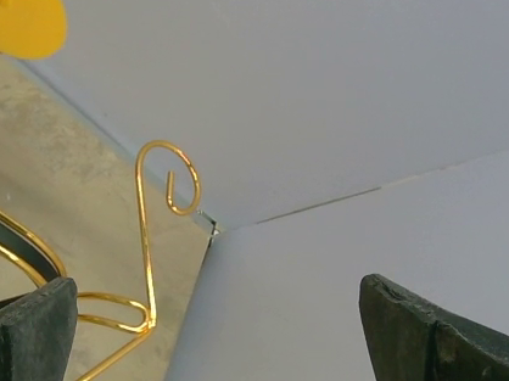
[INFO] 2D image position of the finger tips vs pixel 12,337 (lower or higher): higher
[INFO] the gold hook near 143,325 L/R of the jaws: left
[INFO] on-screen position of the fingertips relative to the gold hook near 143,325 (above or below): above
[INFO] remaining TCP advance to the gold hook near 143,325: 5 centimeters
